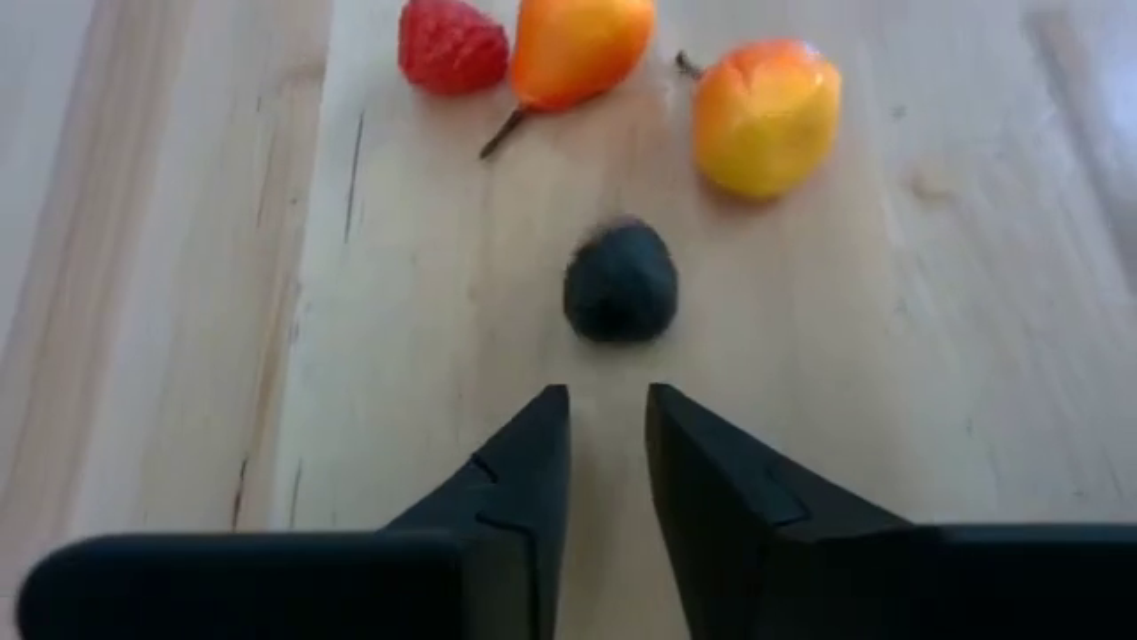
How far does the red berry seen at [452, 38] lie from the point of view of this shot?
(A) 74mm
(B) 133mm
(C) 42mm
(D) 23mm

B

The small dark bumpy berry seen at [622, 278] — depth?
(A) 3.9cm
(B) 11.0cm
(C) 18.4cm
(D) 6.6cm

B

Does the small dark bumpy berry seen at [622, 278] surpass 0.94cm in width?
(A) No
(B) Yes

B

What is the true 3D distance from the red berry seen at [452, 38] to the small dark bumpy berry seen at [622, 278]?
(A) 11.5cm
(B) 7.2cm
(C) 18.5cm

B

